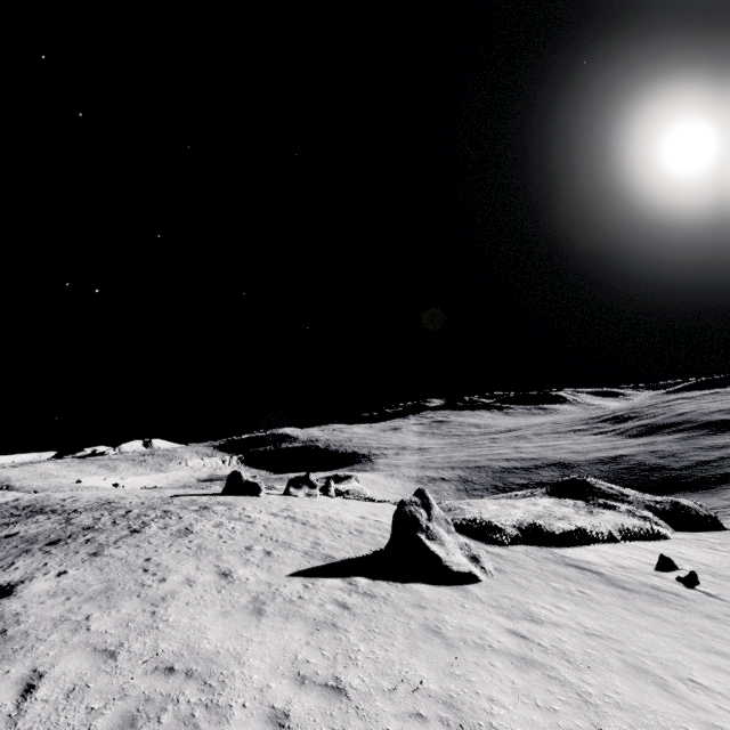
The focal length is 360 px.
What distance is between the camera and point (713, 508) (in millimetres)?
70875

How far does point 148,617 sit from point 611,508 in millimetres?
30662

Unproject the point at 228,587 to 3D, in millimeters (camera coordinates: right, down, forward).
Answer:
(-3618, 5918, 9688)

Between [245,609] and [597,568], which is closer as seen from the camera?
[245,609]

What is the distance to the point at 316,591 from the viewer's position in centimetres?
987

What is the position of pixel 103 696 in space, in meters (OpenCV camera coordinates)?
(-3.98, 5.04, 5.55)

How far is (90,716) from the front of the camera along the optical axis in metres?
5.14

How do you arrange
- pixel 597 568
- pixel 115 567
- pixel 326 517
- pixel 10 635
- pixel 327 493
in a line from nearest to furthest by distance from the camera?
1. pixel 10 635
2. pixel 115 567
3. pixel 597 568
4. pixel 326 517
5. pixel 327 493

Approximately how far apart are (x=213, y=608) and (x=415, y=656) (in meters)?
4.68

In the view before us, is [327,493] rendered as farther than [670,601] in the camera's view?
Yes

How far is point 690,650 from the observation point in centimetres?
862

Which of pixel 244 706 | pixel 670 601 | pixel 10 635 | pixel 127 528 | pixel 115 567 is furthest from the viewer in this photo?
pixel 127 528

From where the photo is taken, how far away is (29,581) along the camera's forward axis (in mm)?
10266

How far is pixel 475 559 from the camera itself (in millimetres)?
13078

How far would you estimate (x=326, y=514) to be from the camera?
21375 mm

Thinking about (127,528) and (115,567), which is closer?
(115,567)

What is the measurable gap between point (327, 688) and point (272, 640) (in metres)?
1.79

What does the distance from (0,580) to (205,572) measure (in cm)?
576

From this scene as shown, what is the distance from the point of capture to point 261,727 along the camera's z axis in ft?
16.6

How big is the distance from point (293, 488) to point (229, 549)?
2208 cm

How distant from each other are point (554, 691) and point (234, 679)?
18.3 feet

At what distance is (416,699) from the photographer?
5926mm

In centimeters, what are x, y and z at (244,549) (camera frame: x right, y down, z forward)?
(-436, 667, 1321)
